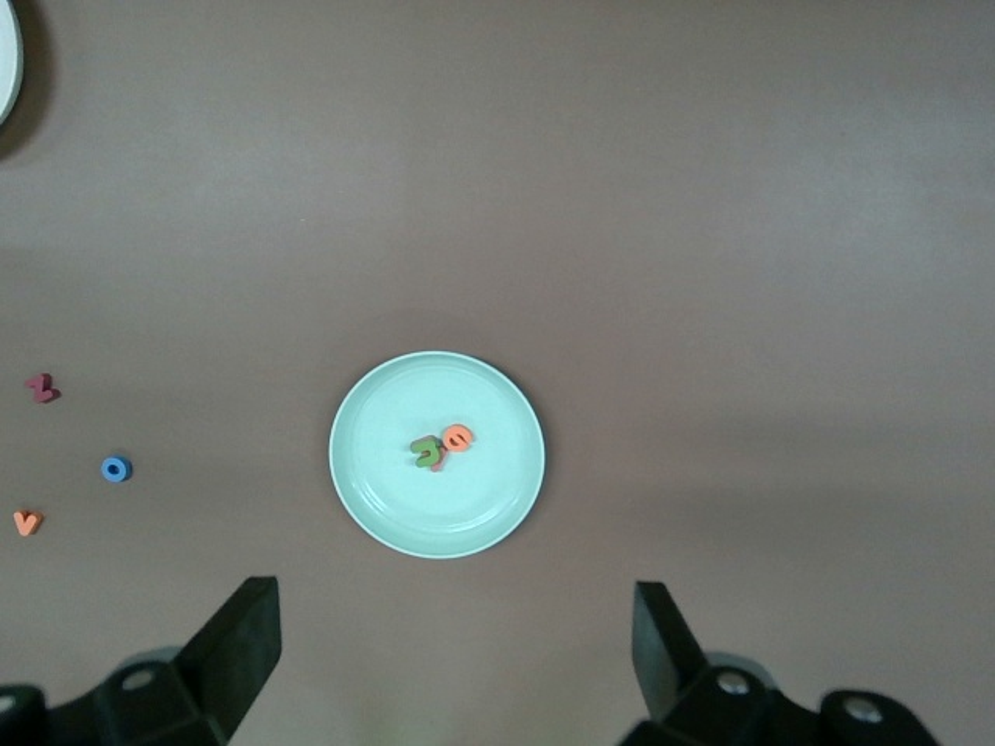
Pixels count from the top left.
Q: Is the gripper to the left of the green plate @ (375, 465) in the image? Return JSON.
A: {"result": false}
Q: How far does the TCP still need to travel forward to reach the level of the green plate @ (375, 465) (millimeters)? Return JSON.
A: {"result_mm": 409}
